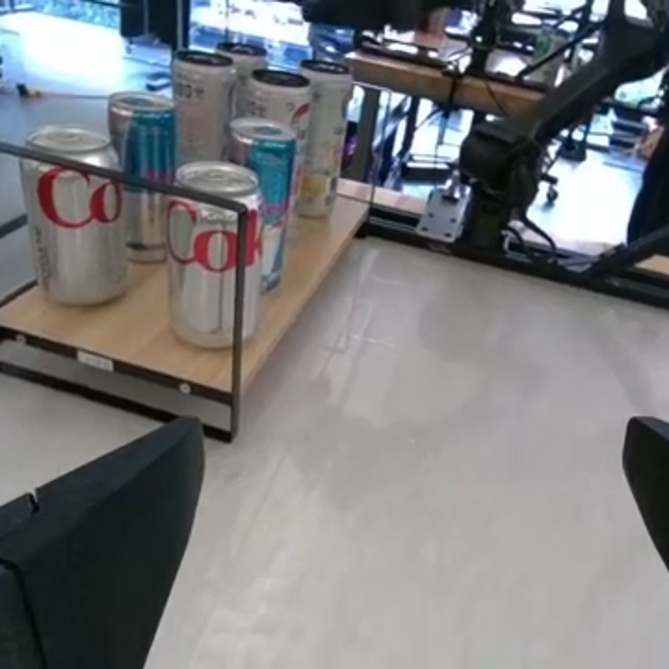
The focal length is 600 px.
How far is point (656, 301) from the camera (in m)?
0.733
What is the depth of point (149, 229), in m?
0.514
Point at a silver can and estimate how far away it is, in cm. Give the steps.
Position in the image: (331, 84)
Opposite edges: (321, 216), (327, 62)
Span in pixels = √((327 - 321)² + (216 - 62)²) = 154 px
Actual span ≈ 15.8 cm
Distance = focal length × actual span / span in pixels = 600 × 15.8 / 154 = 61.6 cm
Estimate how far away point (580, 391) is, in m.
0.564
